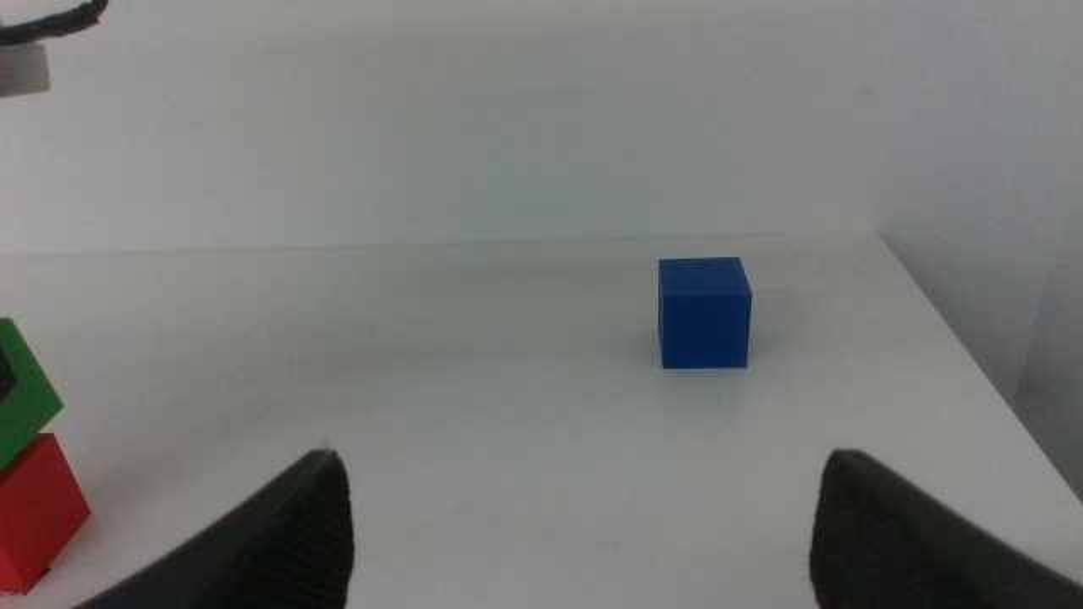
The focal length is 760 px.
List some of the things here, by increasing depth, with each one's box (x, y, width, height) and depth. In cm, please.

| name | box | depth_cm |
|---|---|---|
| red cube | [0, 433, 90, 161] | 34.4 |
| blue cube | [658, 257, 93, 112] | 43.1 |

